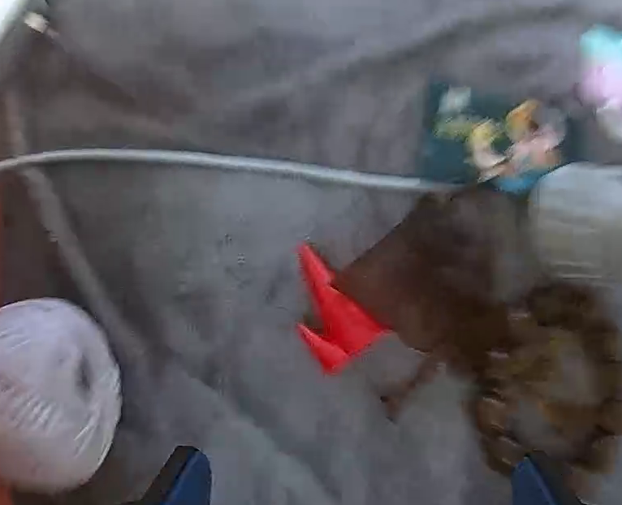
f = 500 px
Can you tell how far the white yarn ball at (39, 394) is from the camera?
Looks like 13.9 centimetres.

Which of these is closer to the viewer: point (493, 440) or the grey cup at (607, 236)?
Looks like the grey cup at (607, 236).

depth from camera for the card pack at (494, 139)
Estimated at 21.8 centimetres.

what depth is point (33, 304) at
It's roughly 16.1 centimetres from the lens.

